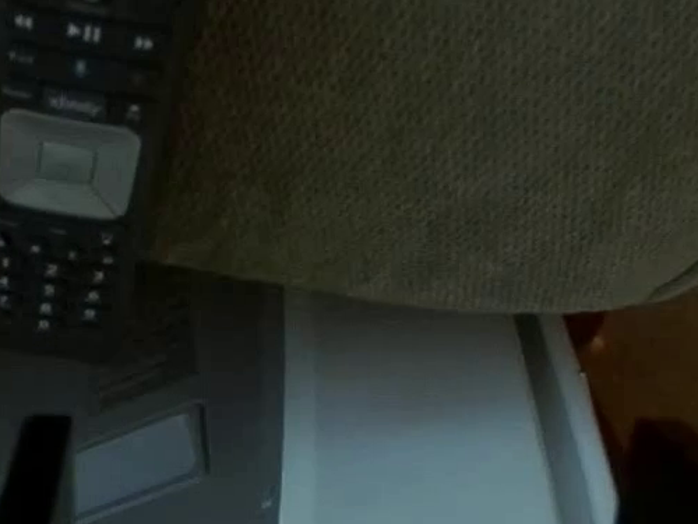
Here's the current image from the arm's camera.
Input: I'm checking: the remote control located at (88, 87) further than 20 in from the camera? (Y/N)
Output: N
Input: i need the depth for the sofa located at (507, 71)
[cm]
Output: It's about 27.6 cm away.
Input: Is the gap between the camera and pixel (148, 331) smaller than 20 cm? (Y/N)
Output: N
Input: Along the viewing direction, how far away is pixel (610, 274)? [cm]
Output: Somewhere near 33.3 cm.
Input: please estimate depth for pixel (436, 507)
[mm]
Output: Close to 354 mm.
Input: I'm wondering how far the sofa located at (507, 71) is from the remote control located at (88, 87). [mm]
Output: Around 109 mm, point to point.
